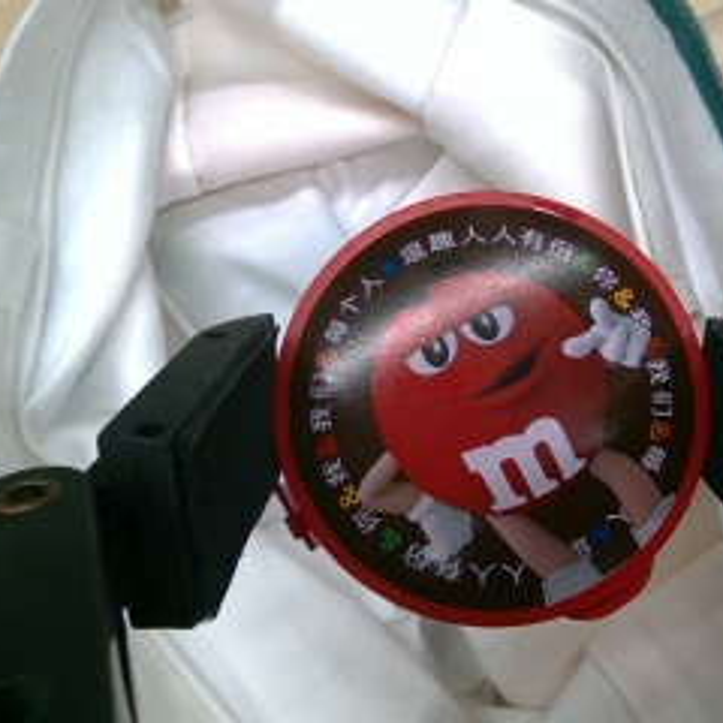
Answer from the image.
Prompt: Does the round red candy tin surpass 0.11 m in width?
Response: no

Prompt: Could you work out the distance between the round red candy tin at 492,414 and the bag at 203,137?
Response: The distance is about 0.192 m.

